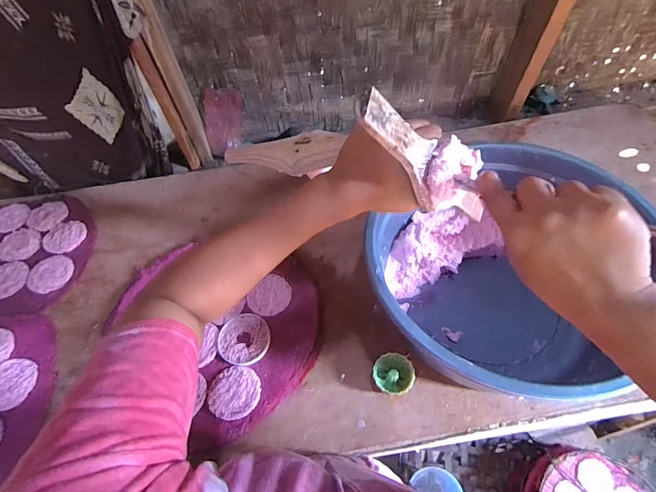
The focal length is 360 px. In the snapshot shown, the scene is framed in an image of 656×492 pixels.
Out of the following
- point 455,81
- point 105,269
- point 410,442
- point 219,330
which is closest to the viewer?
point 410,442

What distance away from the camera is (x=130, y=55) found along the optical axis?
679 mm

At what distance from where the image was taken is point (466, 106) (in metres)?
1.074

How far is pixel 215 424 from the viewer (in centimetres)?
54.5

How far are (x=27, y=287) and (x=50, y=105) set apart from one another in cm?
36.5

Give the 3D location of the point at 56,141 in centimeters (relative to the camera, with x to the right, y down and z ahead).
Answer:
(-59.1, -22.8, 78.8)

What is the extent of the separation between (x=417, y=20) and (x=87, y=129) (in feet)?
2.572

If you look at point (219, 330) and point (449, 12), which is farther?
point (449, 12)

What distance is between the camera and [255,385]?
22.83 inches

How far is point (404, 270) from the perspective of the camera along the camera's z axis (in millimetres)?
656

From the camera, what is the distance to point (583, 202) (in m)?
0.248

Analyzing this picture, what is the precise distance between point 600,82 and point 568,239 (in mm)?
1168

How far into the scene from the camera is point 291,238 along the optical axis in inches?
14.41

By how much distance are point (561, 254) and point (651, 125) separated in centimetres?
92.4

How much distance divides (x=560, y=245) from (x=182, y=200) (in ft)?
2.528

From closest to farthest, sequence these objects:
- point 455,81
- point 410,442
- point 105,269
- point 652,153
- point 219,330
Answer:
point 410,442
point 219,330
point 105,269
point 652,153
point 455,81

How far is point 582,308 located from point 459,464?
38.60 inches

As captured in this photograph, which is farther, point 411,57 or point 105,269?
point 411,57

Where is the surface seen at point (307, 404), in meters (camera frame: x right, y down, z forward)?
(-0.032, 0.248, 0.567)

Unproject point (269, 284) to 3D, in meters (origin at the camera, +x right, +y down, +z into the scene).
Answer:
(-0.108, 0.072, 0.671)

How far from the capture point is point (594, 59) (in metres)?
1.013

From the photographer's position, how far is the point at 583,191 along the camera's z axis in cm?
25.8

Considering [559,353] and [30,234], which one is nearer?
[559,353]
